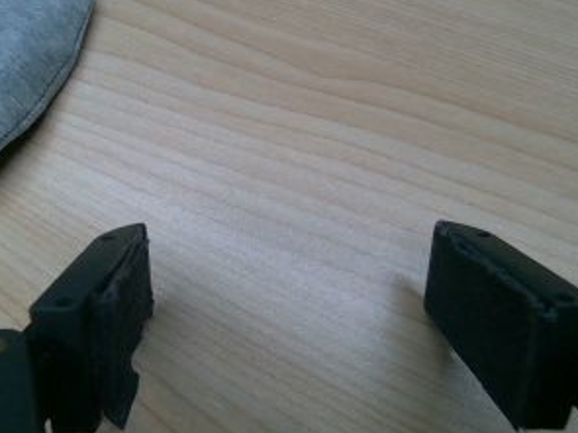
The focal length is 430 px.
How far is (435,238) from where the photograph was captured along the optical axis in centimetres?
9.1

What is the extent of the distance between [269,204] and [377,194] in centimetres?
3.1

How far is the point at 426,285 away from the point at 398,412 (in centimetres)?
3.1

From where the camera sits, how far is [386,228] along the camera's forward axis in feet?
0.392

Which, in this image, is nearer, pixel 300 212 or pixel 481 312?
pixel 481 312

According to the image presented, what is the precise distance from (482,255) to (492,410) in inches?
1.68

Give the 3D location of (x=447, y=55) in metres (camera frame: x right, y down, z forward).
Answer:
(0.056, -0.057, 0.157)

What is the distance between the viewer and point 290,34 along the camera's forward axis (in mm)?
159

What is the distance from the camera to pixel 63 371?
0.195 ft

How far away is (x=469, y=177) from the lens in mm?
130

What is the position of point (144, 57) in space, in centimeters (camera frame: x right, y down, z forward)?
(-5.2, -5.7, 14.8)

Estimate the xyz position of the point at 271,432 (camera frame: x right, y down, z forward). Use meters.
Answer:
(-0.004, 0.047, 0.092)

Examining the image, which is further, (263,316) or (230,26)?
(230,26)

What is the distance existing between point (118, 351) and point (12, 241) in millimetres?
65

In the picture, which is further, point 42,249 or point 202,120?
point 202,120

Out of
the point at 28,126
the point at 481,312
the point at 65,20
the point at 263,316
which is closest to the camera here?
the point at 481,312

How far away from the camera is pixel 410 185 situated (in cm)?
12.7

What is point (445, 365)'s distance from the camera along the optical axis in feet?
0.336

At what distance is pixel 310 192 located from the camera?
0.405ft

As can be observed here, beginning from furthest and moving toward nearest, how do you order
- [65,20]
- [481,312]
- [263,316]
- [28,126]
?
[65,20] > [28,126] > [263,316] > [481,312]

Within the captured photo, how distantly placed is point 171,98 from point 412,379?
109 millimetres

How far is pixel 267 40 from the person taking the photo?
157mm
